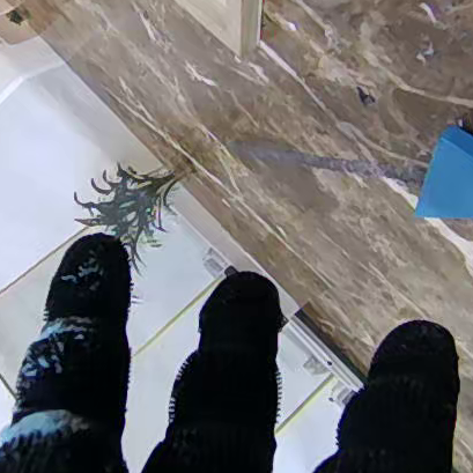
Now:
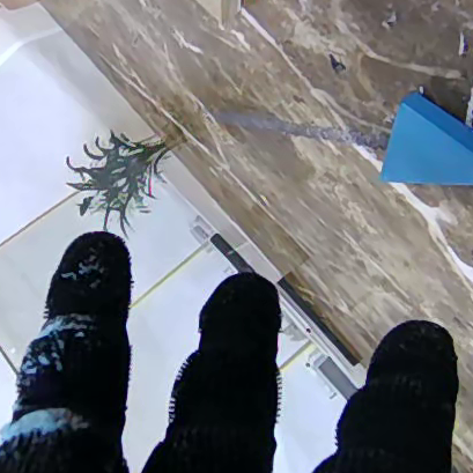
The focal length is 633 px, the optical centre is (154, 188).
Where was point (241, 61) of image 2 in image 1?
[258, 94]
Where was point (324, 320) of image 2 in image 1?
[346, 352]
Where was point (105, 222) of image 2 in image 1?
hidden
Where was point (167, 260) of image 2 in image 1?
[180, 296]
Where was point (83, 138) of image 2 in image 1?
[90, 172]
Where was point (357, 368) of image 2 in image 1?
hidden
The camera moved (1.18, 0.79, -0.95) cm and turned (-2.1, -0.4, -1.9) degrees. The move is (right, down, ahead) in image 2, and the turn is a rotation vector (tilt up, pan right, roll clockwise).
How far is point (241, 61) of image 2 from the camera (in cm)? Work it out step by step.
Same point in image 1: (258, 94)
Lens distortion: small
Corrected for the turn = (258, 94) rotated by (2.1, 0.4, 1.9) degrees = (267, 74)
Parallax in x = 267 - 241 = 26 px
Pixels from centre = 267 - 154 = 113 px
Depth = (focal length × move right - pixels from centre × move ahead) / parallax = (633 × 1.18 - 113 × (-0.95)) / 26 = (746.94 - (-107.35)) / 26 = 854.29 / 26 = 32.9 cm
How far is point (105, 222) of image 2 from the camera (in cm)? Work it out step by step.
Same point in image 1: hidden, so can't triangulate
Depth by eye ≈ 52.7 cm
